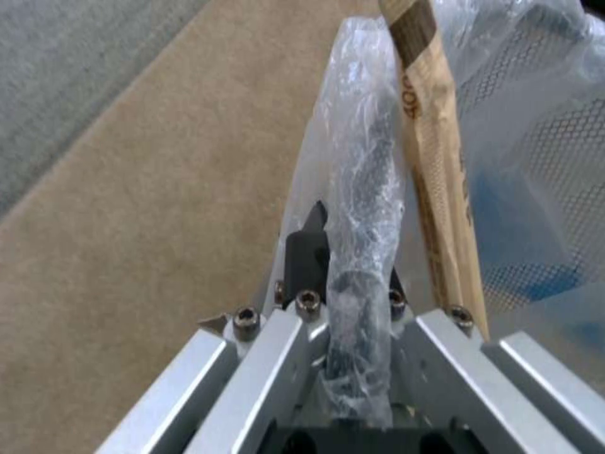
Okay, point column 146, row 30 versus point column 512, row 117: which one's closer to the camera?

It looks like point column 512, row 117 is nearer.

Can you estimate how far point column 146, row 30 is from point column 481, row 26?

Somewhere around 618 millimeters.

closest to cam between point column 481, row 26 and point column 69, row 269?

Should be point column 481, row 26.

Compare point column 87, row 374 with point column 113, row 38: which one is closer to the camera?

That's point column 87, row 374.

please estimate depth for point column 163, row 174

Point column 163, row 174 sits about 436 millimeters away.

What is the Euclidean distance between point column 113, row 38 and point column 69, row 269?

About 352 millimeters, straight-line.

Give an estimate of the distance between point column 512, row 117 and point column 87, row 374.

They're about 404 millimeters apart.

